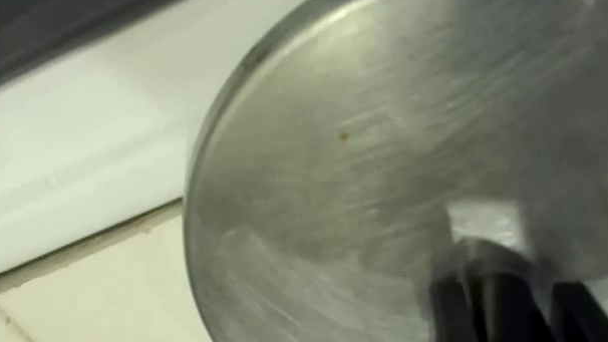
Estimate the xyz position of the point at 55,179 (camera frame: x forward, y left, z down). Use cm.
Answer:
(21.3, 6.8, 0.3)

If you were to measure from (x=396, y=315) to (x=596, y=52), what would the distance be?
74 mm

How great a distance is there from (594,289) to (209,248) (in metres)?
0.09

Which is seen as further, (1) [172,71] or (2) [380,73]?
(1) [172,71]

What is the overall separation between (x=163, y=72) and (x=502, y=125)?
0.09 meters

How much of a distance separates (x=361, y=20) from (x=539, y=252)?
6.3 cm

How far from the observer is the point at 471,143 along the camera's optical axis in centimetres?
14.6

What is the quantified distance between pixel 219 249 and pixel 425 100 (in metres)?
0.06

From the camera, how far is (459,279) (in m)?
0.16

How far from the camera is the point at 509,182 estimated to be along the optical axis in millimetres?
149

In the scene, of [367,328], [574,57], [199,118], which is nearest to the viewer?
[574,57]

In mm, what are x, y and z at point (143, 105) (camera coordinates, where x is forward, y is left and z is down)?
(199, 41, -16)

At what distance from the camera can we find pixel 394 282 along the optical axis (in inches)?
6.50

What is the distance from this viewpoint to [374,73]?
0.14 meters

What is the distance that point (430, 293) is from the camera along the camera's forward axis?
16.3 cm

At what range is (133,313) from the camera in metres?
0.23

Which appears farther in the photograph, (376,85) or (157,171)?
(157,171)

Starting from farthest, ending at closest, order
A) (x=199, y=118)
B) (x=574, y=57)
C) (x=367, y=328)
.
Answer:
(x=199, y=118)
(x=367, y=328)
(x=574, y=57)

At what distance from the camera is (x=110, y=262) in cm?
21.8

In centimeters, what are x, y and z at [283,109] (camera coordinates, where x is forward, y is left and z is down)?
(14.9, 0.4, -1.2)

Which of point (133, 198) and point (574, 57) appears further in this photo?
point (133, 198)

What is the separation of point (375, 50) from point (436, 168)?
0.03 m

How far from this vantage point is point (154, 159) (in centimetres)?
20.6
